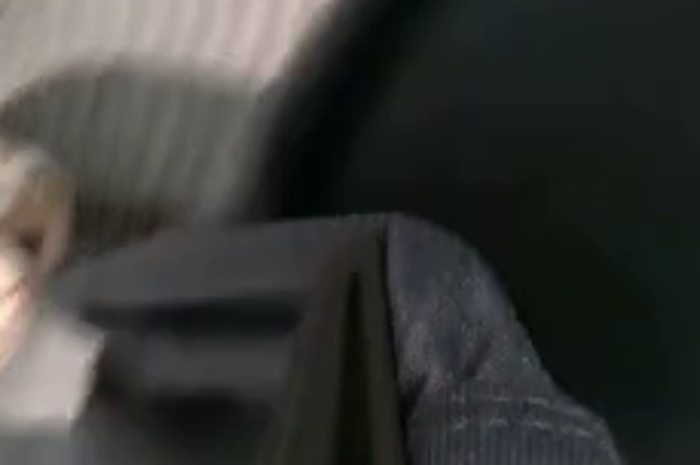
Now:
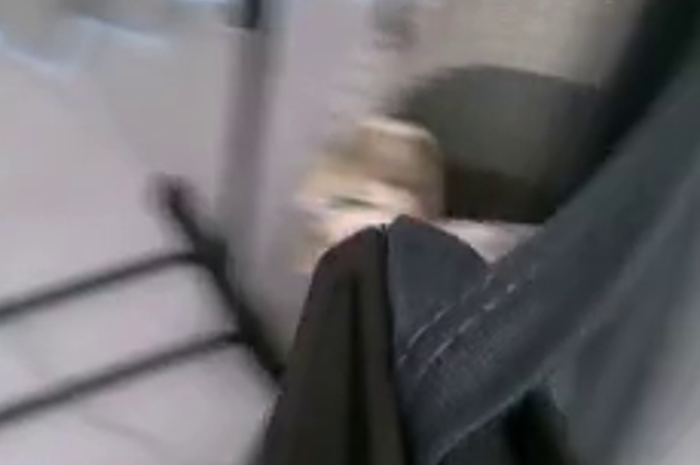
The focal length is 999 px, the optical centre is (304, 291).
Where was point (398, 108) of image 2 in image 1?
out of view
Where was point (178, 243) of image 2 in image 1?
out of view
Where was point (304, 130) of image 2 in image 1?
out of view
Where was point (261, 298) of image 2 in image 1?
out of view
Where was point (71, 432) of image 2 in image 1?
out of view
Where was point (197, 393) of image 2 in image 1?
out of view
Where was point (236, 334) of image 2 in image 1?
out of view
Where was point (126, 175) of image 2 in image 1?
out of view
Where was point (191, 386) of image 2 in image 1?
out of view
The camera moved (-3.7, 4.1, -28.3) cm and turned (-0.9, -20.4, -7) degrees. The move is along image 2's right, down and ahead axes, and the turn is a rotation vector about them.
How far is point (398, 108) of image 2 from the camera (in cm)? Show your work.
In image 1: out of view, so can't triangulate
Estimated depth ≈ 113.6 cm
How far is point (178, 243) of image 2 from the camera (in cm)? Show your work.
In image 1: out of view, so can't triangulate
Estimated depth ≈ 135.1 cm
